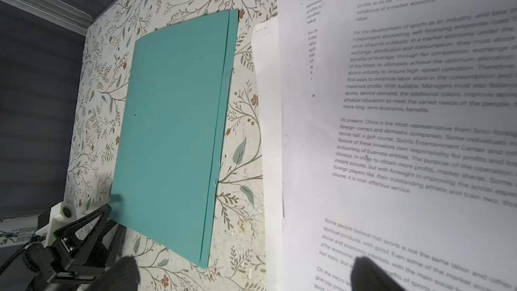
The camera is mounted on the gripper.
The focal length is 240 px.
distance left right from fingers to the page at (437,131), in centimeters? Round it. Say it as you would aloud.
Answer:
Right: thirteen centimetres
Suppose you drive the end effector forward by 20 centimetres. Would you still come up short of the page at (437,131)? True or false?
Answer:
False
